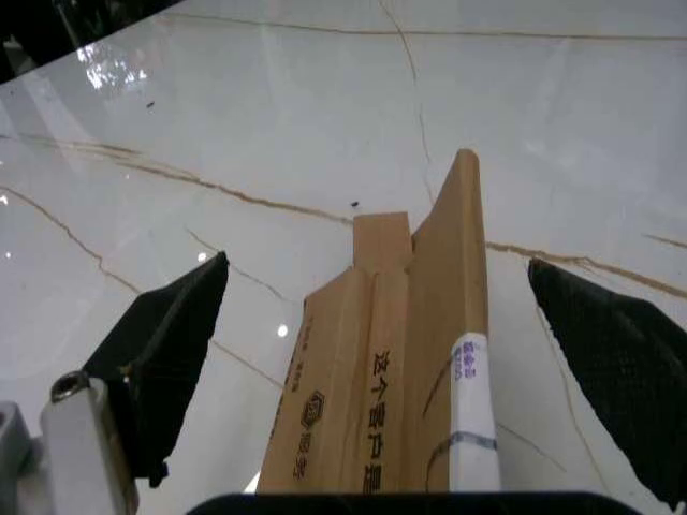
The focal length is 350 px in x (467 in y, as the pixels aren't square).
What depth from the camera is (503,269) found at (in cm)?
20.4

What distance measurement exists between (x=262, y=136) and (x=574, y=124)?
0.910 feet

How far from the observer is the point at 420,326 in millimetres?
136

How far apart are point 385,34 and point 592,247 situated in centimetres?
34.7

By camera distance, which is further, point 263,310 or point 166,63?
point 166,63

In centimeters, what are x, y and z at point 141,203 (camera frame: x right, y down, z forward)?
(-18.7, -4.1, 32.4)

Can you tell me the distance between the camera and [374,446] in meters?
0.135

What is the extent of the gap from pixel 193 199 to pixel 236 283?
0.358 ft

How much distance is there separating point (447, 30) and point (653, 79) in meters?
0.216

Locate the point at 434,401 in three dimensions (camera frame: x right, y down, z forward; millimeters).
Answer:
(28, 32, 105)

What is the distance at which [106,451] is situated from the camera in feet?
0.197

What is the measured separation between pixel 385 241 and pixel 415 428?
0.094m

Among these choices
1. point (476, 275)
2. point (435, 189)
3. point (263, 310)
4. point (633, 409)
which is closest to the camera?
point (633, 409)

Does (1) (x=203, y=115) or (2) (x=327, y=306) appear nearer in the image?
(2) (x=327, y=306)

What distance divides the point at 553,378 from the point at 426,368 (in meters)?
0.085

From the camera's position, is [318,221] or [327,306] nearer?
[327,306]

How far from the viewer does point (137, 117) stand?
451mm

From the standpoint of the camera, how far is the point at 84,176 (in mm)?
381

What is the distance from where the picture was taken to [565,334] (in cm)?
10.1

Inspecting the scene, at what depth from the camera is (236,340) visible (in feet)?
0.690

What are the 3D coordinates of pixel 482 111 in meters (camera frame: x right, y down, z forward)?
(0.125, -0.100, 0.308)

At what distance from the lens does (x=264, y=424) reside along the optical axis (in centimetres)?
17.6

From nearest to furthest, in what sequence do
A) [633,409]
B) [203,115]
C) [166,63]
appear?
[633,409] < [203,115] < [166,63]
